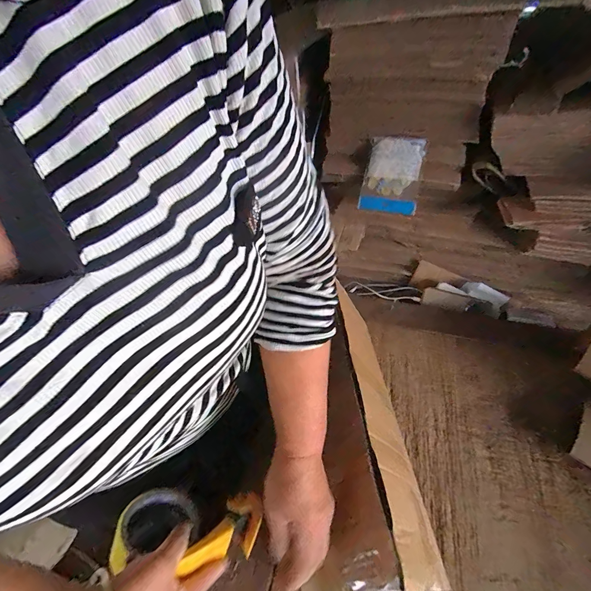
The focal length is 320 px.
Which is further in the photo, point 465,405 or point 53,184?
point 465,405

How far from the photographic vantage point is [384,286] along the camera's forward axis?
0.85m

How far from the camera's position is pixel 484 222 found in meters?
0.77

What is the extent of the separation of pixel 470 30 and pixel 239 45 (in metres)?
0.64

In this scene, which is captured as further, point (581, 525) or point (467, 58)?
point (467, 58)

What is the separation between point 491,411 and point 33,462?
67.2 cm

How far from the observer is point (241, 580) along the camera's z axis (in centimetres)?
42.9

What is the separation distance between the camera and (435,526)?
47.1 centimetres

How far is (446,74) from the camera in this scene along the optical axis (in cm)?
62.9

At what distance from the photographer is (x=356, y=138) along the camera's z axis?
2.639 ft

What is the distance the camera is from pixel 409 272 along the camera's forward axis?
0.87 metres

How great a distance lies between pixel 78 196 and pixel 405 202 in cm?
75.1

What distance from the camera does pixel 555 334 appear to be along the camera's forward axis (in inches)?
28.24

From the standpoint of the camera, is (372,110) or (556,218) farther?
(372,110)

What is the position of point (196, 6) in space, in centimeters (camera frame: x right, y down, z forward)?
(-4.4, -12.7, 14.1)

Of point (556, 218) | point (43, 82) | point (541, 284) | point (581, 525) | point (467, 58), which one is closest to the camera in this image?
point (43, 82)

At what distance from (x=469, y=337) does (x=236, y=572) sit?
2.025ft

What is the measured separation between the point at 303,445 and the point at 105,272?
0.867ft

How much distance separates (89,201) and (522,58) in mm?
859

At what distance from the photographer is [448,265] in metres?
0.82

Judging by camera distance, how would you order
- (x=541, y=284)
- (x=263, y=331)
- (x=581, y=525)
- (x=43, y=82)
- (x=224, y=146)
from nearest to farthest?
(x=43, y=82)
(x=224, y=146)
(x=263, y=331)
(x=581, y=525)
(x=541, y=284)

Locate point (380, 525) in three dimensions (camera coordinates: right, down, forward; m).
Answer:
(0.088, 0.237, 0.328)

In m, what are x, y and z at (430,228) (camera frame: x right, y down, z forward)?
(0.350, -0.173, 0.824)
